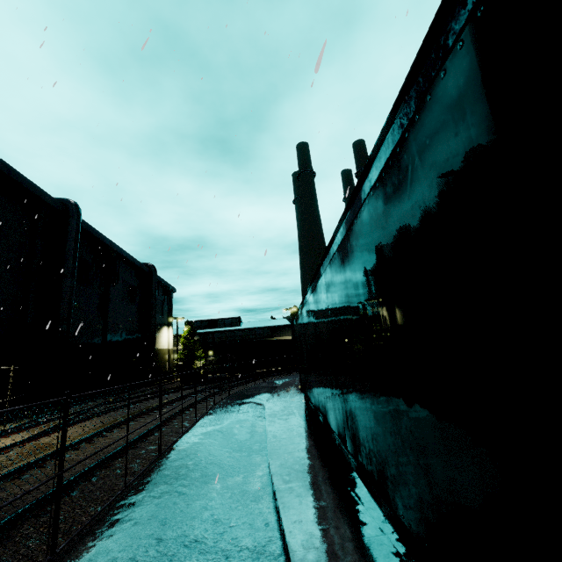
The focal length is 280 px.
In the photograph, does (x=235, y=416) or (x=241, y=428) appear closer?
(x=241, y=428)

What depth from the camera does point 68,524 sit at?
465 cm

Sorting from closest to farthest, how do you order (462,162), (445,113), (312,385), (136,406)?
(462,162)
(445,113)
(312,385)
(136,406)

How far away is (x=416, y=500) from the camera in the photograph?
6.15 ft

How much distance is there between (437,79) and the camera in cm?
129

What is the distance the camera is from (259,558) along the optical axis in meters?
4.05

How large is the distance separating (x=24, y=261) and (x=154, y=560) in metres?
23.4

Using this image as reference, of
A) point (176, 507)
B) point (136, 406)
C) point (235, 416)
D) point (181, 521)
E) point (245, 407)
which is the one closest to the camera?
point (181, 521)

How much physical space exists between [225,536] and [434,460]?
187 inches

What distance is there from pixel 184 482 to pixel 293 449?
261 cm

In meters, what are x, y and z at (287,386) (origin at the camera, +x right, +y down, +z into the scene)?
(0.47, 7.63, 20.25)

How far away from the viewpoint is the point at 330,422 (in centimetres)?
495

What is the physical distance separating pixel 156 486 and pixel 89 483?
1468mm

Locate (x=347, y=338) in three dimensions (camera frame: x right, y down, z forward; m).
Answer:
(0.78, 0.68, 3.31)

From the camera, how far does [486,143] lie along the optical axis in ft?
3.44

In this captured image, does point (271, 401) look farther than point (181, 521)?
Yes

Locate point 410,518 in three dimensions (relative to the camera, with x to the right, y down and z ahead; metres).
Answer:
(0.92, 1.69, 1.99)

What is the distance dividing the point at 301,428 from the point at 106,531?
5702mm

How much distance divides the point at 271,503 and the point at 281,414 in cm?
597

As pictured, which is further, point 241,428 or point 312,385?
point 241,428

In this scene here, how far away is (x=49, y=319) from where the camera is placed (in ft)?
71.3

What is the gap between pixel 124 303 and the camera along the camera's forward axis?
33719 millimetres

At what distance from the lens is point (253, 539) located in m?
4.49
